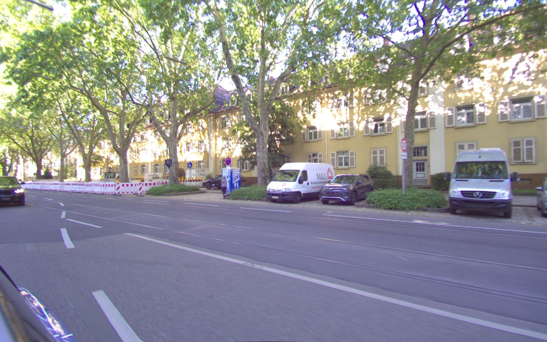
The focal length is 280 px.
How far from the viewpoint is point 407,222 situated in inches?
369

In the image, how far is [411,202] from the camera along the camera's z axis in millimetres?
12444

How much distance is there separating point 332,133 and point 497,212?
65.3 feet

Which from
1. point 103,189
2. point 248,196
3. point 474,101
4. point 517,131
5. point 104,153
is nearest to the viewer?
point 248,196

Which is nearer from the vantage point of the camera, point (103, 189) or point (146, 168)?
point (103, 189)

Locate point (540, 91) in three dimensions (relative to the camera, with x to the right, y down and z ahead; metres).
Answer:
(18.71, -5.27, 19.61)

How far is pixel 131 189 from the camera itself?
30.3 m

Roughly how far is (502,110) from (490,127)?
134 centimetres

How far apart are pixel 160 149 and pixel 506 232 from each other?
1892 inches

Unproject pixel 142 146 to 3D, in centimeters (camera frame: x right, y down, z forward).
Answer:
(-2320, -416, 5219)

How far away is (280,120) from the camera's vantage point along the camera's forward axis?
92.6 feet

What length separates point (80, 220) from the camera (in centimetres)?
1017

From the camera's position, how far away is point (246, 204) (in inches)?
675

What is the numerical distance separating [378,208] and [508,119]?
1534 cm

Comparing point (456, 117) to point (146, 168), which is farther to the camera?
point (146, 168)

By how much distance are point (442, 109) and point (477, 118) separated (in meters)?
2.54

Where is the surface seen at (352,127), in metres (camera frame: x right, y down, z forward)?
(8.19, -4.01, 27.87)

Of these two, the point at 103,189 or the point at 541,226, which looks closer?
the point at 541,226

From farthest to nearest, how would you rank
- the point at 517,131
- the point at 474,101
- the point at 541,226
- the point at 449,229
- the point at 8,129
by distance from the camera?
1. the point at 8,129
2. the point at 474,101
3. the point at 517,131
4. the point at 541,226
5. the point at 449,229

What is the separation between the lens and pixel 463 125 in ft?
73.6

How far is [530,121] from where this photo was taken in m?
19.9

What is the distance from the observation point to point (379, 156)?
26247 millimetres

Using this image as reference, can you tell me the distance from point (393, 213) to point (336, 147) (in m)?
17.2
